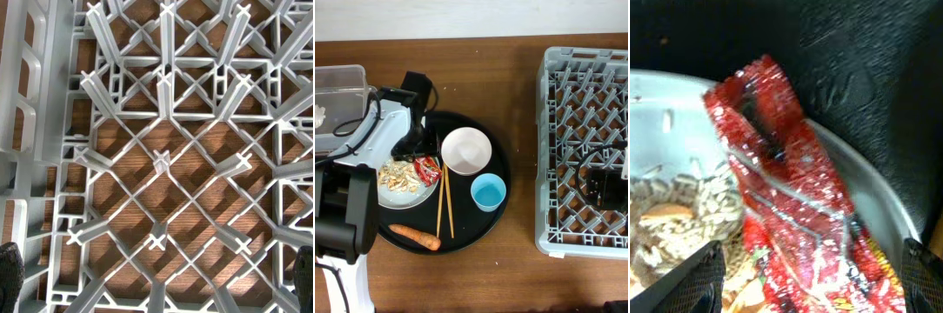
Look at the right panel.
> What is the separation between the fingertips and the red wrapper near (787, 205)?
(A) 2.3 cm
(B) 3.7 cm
A
